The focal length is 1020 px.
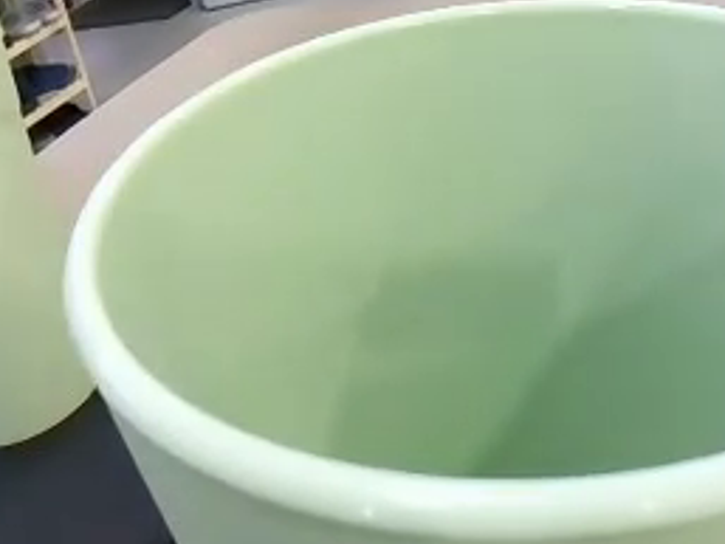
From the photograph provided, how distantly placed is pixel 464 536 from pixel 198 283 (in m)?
0.060

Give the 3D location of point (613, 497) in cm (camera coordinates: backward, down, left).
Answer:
(-6.1, 1.4, -1.5)

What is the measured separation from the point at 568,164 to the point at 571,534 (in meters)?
0.076

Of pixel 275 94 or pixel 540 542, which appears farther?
pixel 275 94

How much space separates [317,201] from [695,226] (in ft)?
0.156

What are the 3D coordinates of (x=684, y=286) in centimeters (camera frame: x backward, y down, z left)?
(-12.9, 0.2, -4.2)

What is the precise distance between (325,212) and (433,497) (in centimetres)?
6.8

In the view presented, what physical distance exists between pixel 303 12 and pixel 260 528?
28.61 inches

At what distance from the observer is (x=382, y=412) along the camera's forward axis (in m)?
0.143

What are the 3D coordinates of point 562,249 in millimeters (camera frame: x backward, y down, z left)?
(-135, -3, -27)

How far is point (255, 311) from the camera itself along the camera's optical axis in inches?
4.85

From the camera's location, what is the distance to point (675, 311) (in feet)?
0.433

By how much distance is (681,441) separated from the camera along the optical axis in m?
0.140

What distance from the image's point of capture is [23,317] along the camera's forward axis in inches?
13.45

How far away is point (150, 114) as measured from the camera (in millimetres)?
640

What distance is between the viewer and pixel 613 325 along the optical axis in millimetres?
138

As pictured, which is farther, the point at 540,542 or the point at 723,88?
the point at 723,88

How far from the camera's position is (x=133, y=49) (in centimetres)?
406.2

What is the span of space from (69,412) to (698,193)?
290mm

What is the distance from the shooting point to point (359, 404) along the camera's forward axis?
0.459 ft
